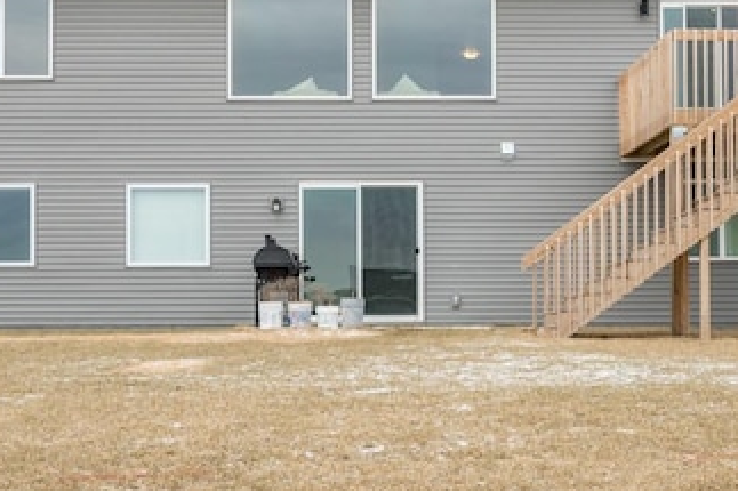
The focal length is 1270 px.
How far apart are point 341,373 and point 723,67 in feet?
25.9

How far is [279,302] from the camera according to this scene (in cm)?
1539

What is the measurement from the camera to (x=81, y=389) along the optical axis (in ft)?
28.7

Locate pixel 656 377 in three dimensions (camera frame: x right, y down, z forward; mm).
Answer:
(2000, 917, 8874)

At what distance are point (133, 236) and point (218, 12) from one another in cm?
306

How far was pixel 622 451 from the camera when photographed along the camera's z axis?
6.39 m

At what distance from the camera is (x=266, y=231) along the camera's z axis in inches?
630

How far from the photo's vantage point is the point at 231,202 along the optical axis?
52.7 feet

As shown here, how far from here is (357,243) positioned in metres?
16.0

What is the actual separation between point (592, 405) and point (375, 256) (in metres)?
8.50

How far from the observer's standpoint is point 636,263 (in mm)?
13155

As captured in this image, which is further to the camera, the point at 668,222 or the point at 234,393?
the point at 668,222

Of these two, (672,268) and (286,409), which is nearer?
(286,409)

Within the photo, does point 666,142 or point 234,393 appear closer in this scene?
point 234,393

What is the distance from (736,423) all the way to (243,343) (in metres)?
6.42

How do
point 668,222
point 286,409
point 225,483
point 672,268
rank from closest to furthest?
point 225,483 < point 286,409 < point 668,222 < point 672,268

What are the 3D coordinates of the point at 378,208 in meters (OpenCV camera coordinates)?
(0.12, -0.47, 16.11)

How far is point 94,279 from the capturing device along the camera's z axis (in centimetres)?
1601

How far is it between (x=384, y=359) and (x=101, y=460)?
14.5ft

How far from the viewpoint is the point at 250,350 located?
38.0ft

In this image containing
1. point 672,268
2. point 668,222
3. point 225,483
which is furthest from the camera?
point 672,268

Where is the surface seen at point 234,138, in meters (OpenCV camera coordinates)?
(-1.72, -1.37, 16.09)

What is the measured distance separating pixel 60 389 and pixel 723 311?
1006 cm
